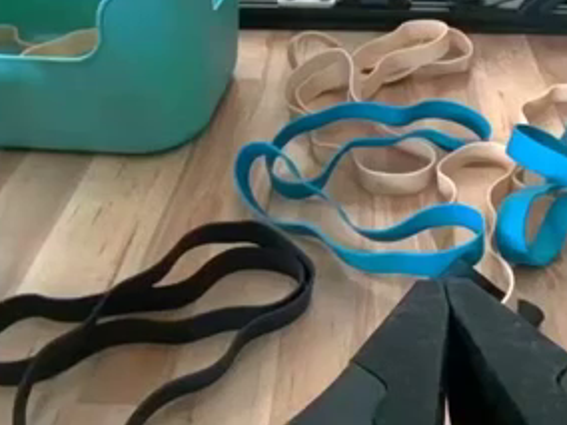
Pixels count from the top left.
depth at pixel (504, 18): 534 millimetres
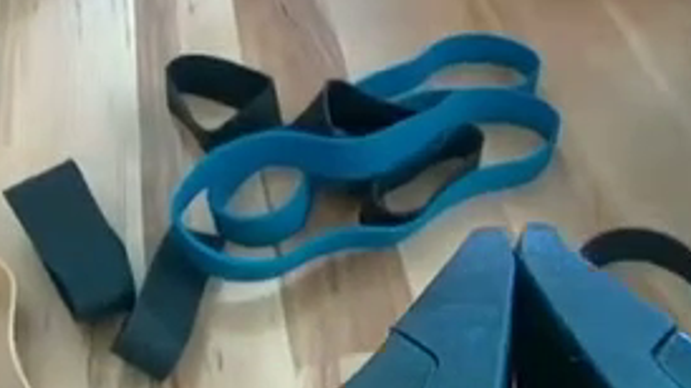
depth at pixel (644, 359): 67 millimetres
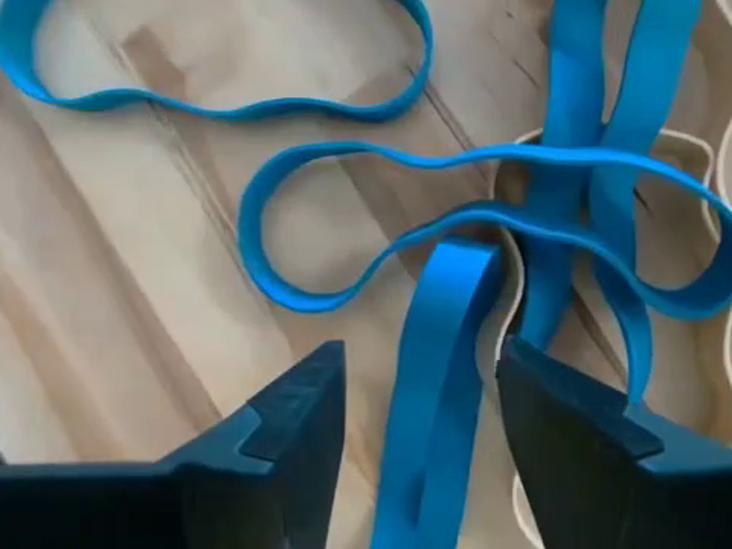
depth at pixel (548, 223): 140 millimetres
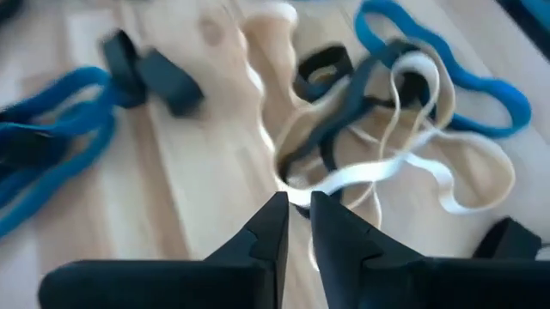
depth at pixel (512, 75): 220 millimetres
